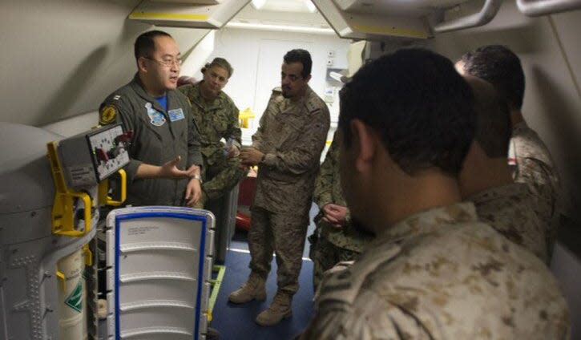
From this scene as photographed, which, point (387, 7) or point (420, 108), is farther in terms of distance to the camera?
point (387, 7)

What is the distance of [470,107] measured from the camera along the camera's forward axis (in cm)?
74

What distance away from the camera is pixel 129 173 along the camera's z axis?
6.76 ft

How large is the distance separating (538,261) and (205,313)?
5.49ft

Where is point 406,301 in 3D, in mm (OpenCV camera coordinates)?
(174, 196, 634)

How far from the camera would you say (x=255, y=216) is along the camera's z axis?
2.96 meters

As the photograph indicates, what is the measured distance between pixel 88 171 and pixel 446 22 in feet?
6.25

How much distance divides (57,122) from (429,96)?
8.86 feet

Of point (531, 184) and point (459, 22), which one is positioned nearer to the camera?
point (531, 184)

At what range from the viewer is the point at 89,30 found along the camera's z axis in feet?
7.04

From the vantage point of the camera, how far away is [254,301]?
3.07 m

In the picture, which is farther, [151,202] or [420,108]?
[151,202]

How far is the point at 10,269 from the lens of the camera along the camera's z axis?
1.41m

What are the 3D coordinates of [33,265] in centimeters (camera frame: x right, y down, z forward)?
(-88, 33, 145)

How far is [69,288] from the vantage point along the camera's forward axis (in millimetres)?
1613

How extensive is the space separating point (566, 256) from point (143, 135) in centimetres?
198

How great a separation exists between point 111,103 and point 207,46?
10.6 feet

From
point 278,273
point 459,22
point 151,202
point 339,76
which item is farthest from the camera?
point 339,76

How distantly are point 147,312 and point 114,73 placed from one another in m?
1.73

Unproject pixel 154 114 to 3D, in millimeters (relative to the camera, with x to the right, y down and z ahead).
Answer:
(-734, -300, 2279)

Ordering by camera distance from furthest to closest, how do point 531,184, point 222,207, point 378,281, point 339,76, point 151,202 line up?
point 339,76, point 222,207, point 151,202, point 531,184, point 378,281

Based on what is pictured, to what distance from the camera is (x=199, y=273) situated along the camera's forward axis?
6.73 feet

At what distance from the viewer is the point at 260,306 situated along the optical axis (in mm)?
3018
